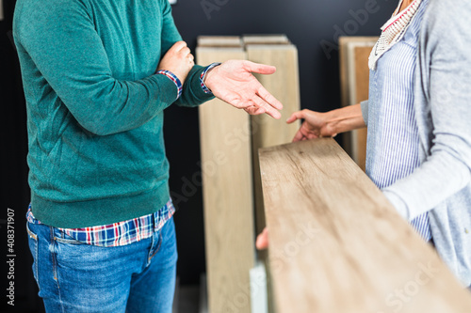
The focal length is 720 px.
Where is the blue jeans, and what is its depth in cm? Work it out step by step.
Position in the image: (104, 273)
Endpoints: (34, 267), (173, 276)
Apparent span = √((173 − 34)² + (276 − 267)²) = 139 px
Actual span ≈ 36.0 cm
Depth = focal length × actual span / apparent span = 720 × 36.0 / 139 = 186.5 cm
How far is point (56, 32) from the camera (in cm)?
165.3
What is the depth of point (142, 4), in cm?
191.0
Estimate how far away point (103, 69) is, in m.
1.711
